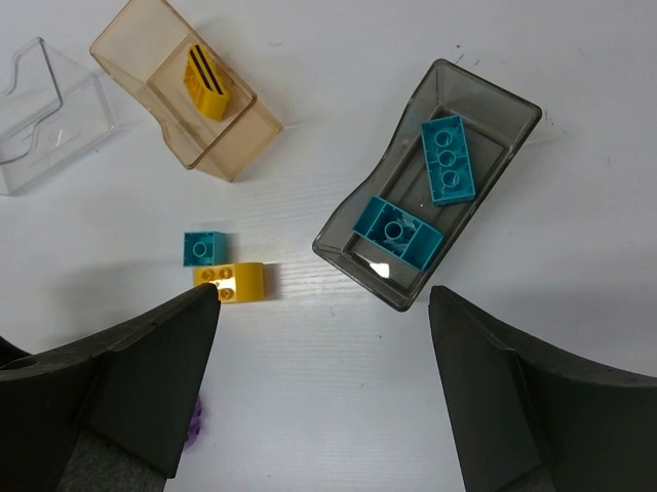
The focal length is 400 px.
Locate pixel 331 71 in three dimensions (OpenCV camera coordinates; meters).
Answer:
(-0.006, -0.155, 0.361)

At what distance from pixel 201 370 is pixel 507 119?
0.859ft

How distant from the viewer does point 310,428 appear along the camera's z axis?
1.107 feet

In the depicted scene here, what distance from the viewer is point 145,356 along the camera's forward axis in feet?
0.310

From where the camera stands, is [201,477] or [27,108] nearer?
[201,477]

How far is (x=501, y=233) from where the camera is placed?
314mm

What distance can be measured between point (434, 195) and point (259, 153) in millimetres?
166

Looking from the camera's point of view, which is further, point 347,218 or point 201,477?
point 201,477

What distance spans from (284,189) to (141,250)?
0.523 feet

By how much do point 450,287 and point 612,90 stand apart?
0.193m

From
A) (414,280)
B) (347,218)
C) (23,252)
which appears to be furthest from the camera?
(23,252)

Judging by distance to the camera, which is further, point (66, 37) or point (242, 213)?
point (66, 37)

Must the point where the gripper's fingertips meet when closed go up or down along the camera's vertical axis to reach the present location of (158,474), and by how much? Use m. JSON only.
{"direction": "down", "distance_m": 0.040}

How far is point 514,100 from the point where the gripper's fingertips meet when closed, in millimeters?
196

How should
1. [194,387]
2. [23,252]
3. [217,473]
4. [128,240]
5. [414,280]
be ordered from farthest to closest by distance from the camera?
[23,252] > [128,240] > [217,473] > [414,280] > [194,387]

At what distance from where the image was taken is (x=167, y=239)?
38.8cm

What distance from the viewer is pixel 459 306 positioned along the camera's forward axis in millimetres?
117

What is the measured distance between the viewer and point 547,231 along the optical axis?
0.305m

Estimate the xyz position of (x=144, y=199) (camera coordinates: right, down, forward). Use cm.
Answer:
(-19.2, -4.4, 39.9)

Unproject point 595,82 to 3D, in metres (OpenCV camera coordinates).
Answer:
(0.198, -0.123, 0.306)

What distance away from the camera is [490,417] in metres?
0.090

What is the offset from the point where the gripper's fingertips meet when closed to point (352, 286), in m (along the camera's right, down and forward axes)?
(0.018, 0.017, 0.190)

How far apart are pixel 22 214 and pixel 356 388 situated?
0.406 meters

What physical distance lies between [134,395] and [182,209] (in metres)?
0.321

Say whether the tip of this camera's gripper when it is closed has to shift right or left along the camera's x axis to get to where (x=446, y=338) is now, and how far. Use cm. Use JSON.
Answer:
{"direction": "right", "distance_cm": 4.0}

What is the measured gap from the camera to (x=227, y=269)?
0.325m

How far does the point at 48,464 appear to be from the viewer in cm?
6.7
